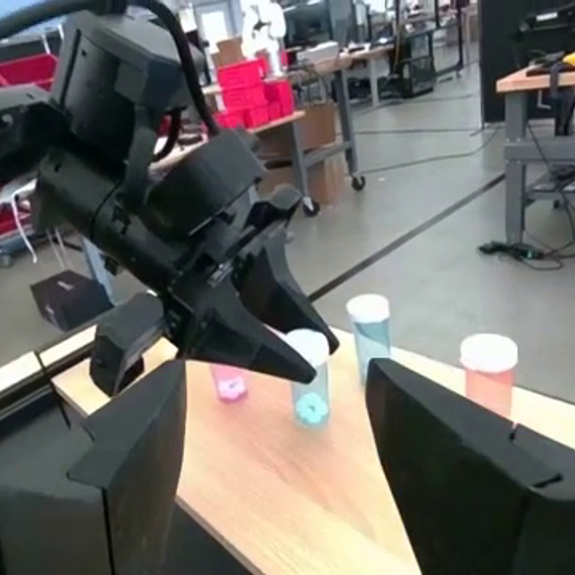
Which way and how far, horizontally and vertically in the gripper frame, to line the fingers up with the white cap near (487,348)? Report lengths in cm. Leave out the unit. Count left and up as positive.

[-12.5, -6.6]

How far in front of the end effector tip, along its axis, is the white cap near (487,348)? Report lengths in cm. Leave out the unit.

14.3

